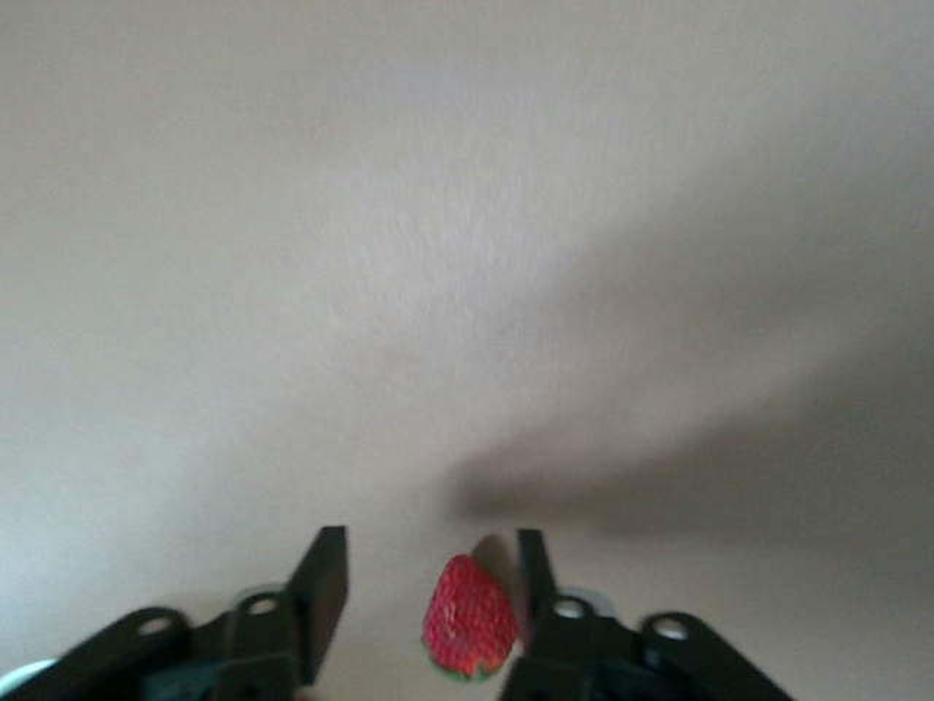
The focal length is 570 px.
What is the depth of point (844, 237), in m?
0.155
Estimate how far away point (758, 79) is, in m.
0.153
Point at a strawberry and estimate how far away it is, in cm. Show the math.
Position in the image: (469, 627)
Edge pixels: (448, 670), (491, 578)
Size in pixels = √((491 − 448)² + (670 − 578)²) = 102 px
Physical size ≈ 3.0 cm
Distance from the camera = focal length × physical size / size in pixels = 570 × 3.0 / 102 = 16.8 cm
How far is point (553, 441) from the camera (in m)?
0.187
